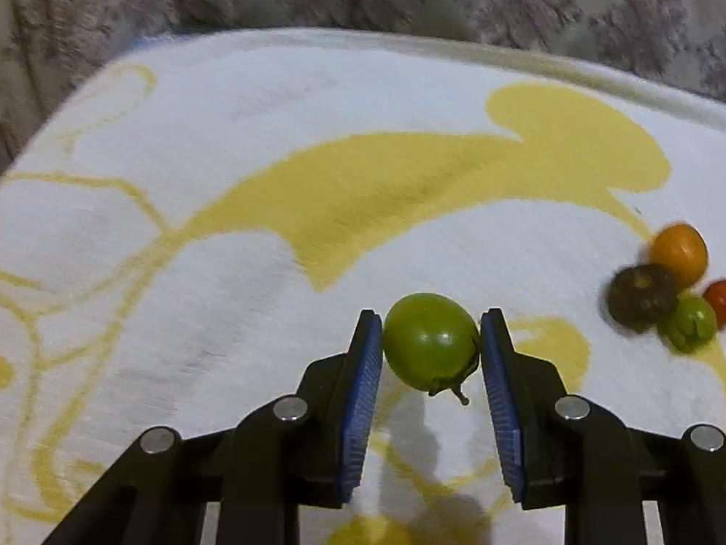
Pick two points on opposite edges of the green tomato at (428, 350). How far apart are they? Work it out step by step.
Actual size ≈ 2.7 cm
Endpoints: (418, 389), (444, 297)
Size in the image = sqrt((444 - 418)^2 + (389 - 297)^2) = 96 px
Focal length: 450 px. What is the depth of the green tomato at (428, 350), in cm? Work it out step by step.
Depth = focal length * actual size / size in the image = 450 * 2.7 / 96 = 12.7 cm
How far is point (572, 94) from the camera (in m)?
0.37
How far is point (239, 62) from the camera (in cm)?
31.1
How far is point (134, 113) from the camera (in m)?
0.26
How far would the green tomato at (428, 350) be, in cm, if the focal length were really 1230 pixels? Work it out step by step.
Depth = focal length * actual size / size in the image = 1230 * 2.7 / 96 = 34.6 cm
